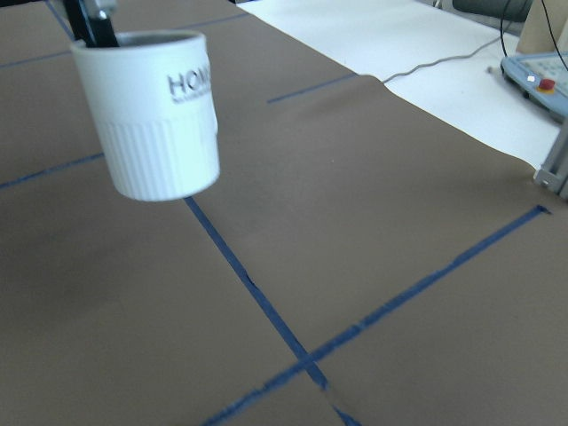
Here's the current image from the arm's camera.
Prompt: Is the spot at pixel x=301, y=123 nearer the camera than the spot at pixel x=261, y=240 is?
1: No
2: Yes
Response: 1

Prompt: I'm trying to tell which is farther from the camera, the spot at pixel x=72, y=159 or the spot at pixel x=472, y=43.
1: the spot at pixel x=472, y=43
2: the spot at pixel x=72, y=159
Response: 1

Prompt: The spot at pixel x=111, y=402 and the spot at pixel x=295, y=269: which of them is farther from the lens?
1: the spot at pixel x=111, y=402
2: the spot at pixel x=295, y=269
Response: 2

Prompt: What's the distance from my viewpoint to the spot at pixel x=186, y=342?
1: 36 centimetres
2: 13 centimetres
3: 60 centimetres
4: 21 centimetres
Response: 1

